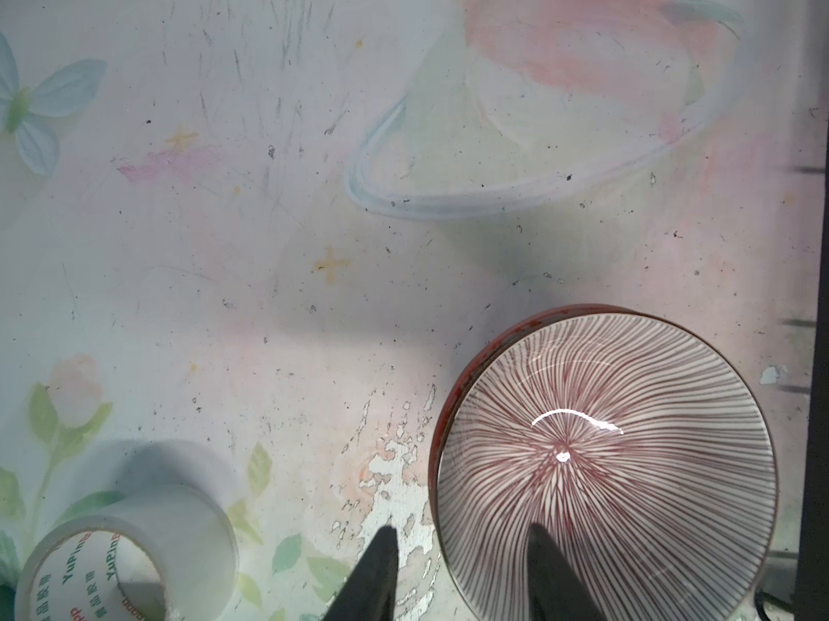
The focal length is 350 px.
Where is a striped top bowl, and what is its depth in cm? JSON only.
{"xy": [601, 434], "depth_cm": 13.6}
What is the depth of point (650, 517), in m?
0.132
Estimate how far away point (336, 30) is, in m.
0.244
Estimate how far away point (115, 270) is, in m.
0.244
